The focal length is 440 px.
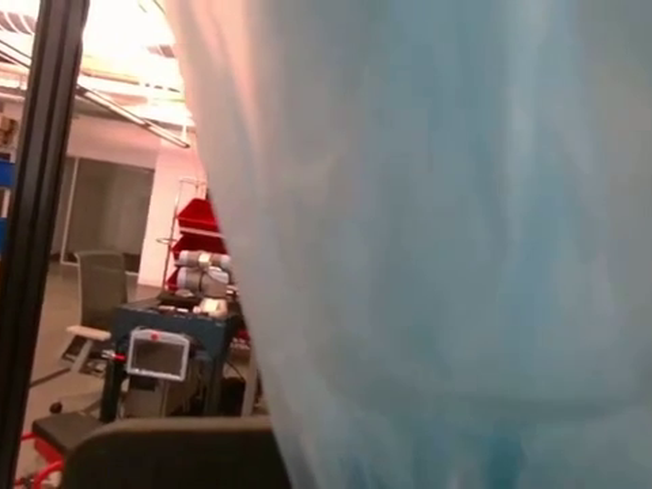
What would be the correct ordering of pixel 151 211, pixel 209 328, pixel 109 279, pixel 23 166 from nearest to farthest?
pixel 23 166 → pixel 209 328 → pixel 109 279 → pixel 151 211

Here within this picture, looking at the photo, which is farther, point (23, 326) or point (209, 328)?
point (209, 328)

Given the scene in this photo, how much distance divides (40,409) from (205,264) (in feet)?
4.669

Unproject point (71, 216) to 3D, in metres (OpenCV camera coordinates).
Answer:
(-2.549, -0.280, 4.671)

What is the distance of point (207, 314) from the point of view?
92.84 inches

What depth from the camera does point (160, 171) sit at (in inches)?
176.94

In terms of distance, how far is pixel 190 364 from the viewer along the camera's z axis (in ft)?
7.822

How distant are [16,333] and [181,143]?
4.222 meters

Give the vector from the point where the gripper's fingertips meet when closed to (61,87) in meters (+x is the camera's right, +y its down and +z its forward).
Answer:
(-0.304, -0.188, 0.393)

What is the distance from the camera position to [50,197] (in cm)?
50.6

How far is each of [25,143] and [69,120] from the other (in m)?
0.050

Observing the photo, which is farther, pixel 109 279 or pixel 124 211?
pixel 124 211

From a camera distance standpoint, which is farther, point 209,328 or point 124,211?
point 124,211

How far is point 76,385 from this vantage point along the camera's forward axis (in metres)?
3.224

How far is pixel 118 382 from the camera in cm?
248.3

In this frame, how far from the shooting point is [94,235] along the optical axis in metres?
4.601

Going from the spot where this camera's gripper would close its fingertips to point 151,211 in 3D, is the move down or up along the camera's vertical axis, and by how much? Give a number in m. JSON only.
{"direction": "up", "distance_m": 0.346}

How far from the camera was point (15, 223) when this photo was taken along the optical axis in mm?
499

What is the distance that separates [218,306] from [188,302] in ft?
0.580

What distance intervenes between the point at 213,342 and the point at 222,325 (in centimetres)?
10.5

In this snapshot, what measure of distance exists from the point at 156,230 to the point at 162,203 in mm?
273

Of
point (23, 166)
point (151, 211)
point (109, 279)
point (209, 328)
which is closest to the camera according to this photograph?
point (23, 166)

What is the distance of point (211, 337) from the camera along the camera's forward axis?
2354 millimetres

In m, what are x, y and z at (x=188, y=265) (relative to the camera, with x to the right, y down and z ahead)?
(-0.723, 0.112, 2.409)

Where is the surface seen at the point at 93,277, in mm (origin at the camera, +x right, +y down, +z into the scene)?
(-1466, 211, 2924)

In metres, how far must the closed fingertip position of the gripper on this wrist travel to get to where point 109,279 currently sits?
3.300
